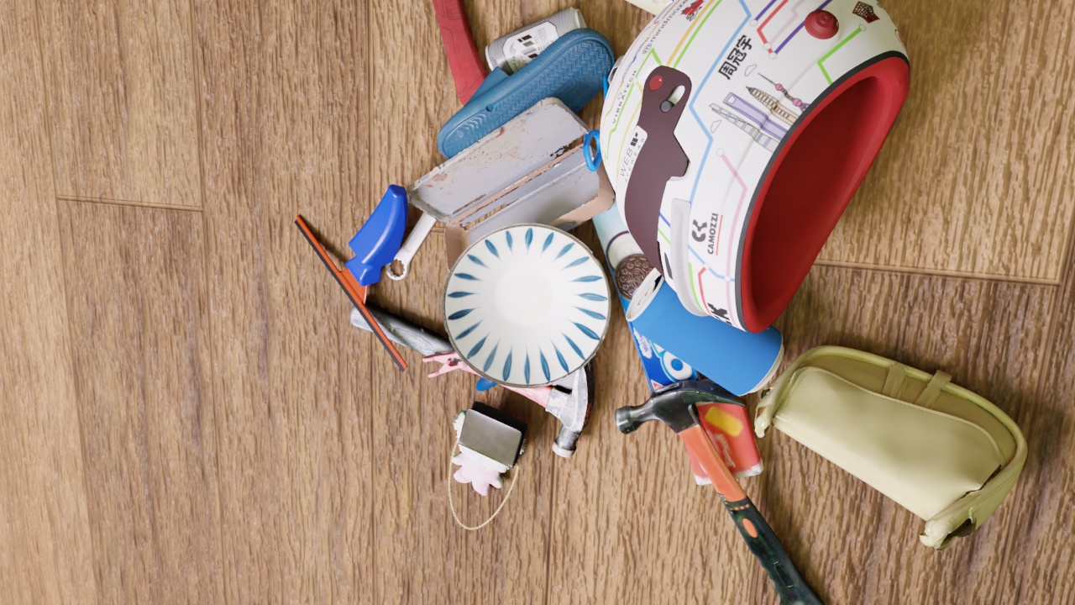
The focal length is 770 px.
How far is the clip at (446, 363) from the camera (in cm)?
90.8
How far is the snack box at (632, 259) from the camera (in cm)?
84.6
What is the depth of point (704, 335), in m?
0.74
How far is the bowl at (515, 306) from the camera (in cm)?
83.5
